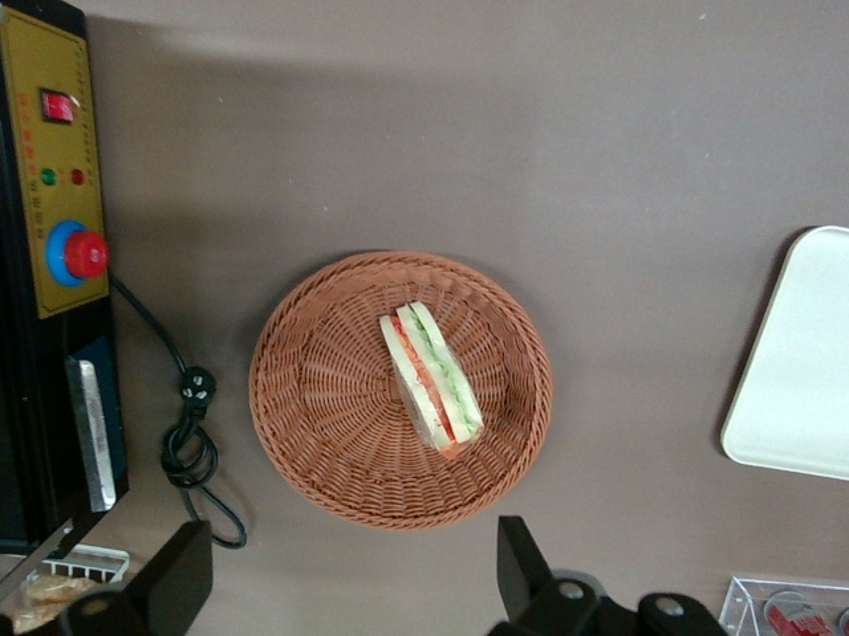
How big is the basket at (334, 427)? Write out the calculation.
Actual size ≈ 28.9 cm
Edge pixels: (251, 390), (551, 390)
Apparent size = 551 - 251 = 300 px
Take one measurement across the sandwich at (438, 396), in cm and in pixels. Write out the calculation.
Actual size ≈ 14.6 cm
Edge pixels: (398, 309), (462, 449)
Apparent size = √((462 - 398)² + (449 - 309)²) = 154 px
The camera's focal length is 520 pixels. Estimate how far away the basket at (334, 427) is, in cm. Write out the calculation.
Depth = focal length · actual size / apparent size = 520 · 28.9 / 300 = 50.1 cm
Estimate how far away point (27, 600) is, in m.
0.572
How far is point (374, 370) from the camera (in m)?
0.532
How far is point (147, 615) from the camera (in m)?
0.106
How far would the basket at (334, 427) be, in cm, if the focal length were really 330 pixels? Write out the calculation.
Depth = focal length · actual size / apparent size = 330 · 28.9 / 300 = 31.8 cm
